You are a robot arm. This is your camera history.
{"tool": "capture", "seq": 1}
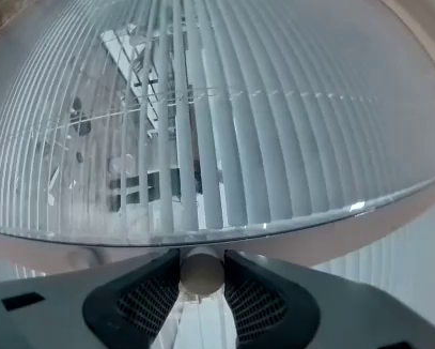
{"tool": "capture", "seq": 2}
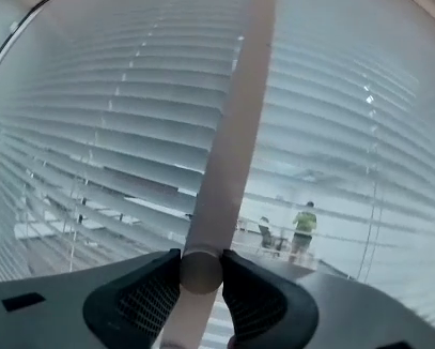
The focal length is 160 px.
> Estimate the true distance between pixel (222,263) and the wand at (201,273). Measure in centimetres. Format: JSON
{"result_cm": 1.6}
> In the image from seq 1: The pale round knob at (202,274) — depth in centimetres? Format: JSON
{"result_cm": 10.3}
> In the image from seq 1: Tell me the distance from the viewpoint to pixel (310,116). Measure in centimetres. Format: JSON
{"result_cm": 16.7}
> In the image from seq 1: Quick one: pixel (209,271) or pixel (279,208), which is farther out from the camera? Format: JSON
{"result": "pixel (279,208)"}
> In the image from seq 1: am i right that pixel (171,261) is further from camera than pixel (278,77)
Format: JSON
{"result": false}
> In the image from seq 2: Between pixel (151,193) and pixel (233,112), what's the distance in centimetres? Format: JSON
{"result_cm": 10.1}
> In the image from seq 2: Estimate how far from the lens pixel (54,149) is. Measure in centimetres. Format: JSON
{"result_cm": 15.5}
